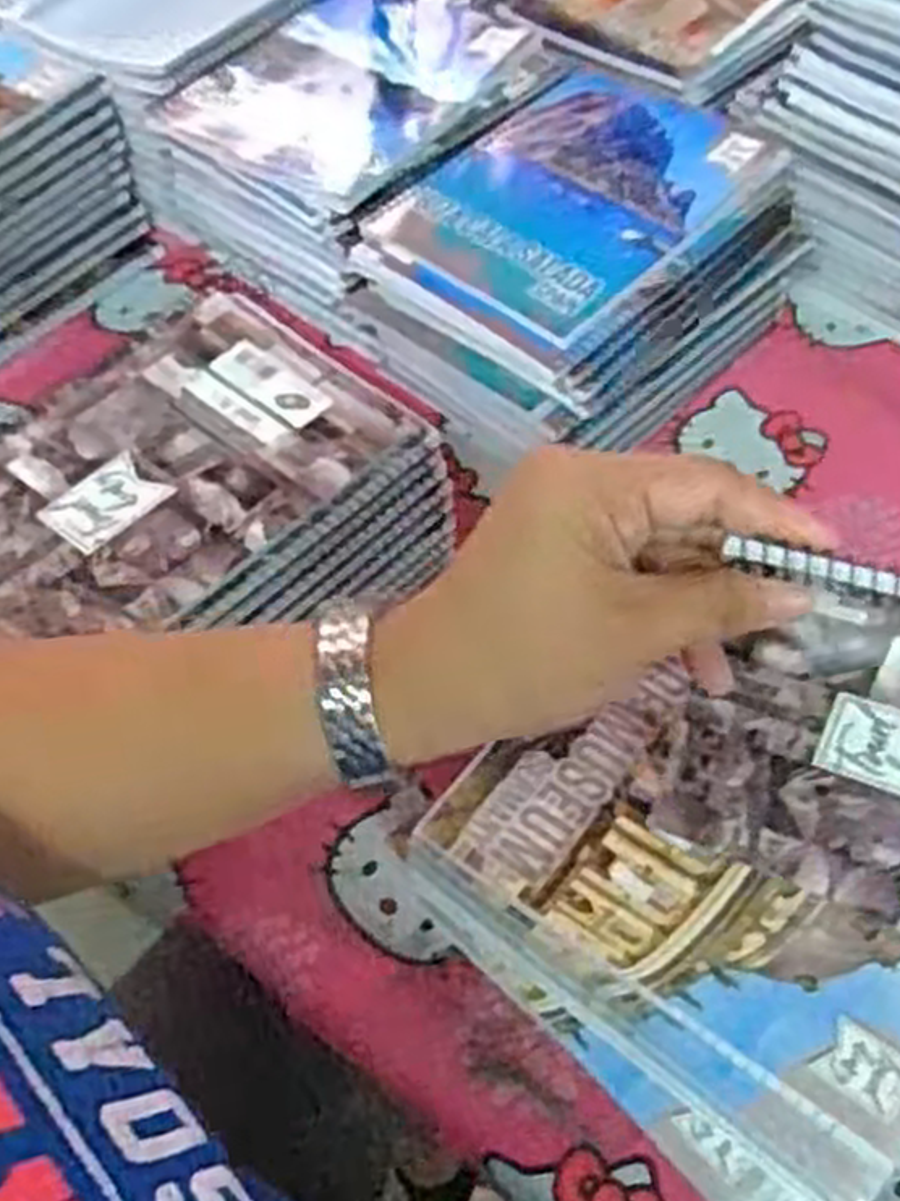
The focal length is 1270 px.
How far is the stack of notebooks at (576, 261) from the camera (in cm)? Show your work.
Edges: (448, 419), (759, 139)
Real size ≈ 24.6 cm
Size in the image = √((759 − 448)² + (419 − 139)²) = 418 px
Distance = focal length × real size / size in the image = 1270 × 24.6 / 418 = 74.7 cm
